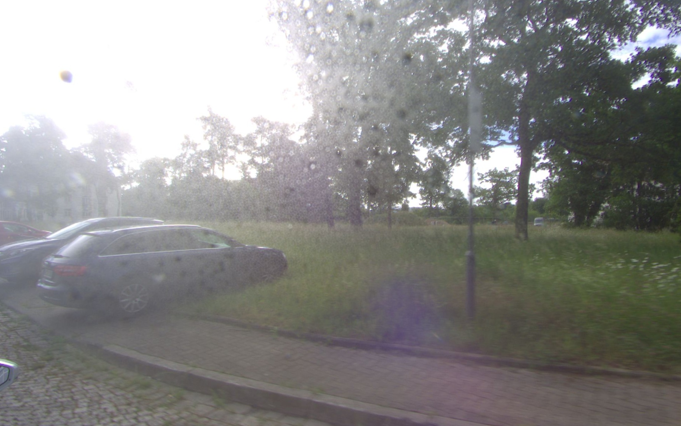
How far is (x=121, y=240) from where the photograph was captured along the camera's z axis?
610 cm

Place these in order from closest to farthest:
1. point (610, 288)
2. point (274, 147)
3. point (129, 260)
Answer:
point (610, 288) < point (129, 260) < point (274, 147)

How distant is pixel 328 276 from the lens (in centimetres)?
705

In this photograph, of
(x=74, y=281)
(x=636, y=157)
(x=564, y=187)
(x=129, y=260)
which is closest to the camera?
(x=74, y=281)

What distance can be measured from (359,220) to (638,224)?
25533 mm

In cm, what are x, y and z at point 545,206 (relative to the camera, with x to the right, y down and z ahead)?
(2451, -70, 4350)

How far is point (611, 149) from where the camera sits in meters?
21.0

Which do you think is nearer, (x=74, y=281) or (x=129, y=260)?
(x=74, y=281)

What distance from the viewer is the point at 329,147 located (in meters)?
28.8

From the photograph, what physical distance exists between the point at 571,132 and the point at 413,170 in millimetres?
12285

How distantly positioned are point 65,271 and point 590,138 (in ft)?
74.9

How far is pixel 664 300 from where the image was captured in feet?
15.0

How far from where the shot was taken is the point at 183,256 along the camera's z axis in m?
6.53

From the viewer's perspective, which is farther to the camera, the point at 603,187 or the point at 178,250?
the point at 603,187

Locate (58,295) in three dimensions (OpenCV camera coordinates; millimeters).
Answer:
(-4136, 1166, 5341)

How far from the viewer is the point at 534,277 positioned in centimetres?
532

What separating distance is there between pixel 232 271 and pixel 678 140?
19852 millimetres

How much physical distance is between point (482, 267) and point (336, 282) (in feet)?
7.71

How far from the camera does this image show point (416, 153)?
3018 centimetres

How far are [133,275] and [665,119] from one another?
66.2ft

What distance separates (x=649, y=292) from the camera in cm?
488

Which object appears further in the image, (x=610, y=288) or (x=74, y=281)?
(x=74, y=281)

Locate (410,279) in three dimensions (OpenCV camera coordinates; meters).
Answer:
(1.12, 1.03, 5.82)
